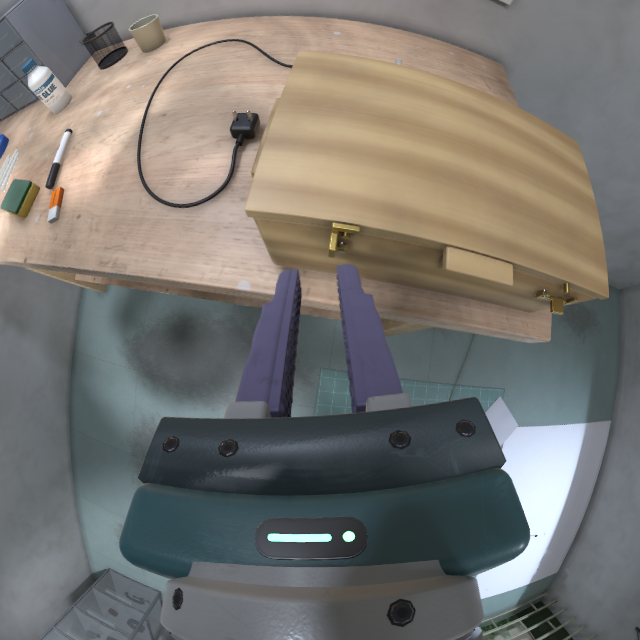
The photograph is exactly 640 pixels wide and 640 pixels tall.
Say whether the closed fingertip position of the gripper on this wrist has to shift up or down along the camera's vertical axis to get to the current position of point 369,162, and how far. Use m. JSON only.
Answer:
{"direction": "up", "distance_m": 0.090}

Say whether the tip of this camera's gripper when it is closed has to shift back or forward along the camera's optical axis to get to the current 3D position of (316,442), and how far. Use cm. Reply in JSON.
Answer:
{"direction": "back", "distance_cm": 10.9}

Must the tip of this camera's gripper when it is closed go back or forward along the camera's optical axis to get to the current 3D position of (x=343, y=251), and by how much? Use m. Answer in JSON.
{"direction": "forward", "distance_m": 0.048}

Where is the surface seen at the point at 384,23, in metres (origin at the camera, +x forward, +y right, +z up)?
(0.370, 0.136, 0.624)

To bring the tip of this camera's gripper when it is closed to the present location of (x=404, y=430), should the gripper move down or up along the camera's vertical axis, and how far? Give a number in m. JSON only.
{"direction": "down", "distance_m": 0.047}

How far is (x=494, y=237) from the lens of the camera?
0.18m

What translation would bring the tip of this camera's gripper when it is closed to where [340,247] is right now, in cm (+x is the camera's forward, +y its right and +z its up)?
(4.5, 1.6, 3.1)

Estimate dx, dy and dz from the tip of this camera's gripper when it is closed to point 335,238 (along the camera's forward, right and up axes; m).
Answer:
(0.018, 0.011, 0.030)

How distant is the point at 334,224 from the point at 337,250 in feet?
0.13

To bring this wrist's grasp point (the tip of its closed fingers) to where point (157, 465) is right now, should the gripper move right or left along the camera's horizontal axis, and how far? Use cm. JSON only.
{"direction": "left", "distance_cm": 3.6}

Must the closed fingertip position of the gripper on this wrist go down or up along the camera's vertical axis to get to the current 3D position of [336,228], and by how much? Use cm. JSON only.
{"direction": "up", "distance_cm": 3.5}

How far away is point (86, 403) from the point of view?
3.651 feet

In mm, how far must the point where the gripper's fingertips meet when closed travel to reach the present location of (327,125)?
128

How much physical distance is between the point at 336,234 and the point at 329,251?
0.48 inches

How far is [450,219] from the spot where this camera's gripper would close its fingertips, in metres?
0.11

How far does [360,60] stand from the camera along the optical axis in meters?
0.20

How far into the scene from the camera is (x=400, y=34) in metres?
0.37

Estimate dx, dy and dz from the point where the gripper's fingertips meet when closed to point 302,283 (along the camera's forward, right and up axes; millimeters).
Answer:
(143, -18, 16)

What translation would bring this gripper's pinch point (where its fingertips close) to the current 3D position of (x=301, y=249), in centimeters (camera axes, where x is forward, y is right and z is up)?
(7.8, -1.5, 3.8)
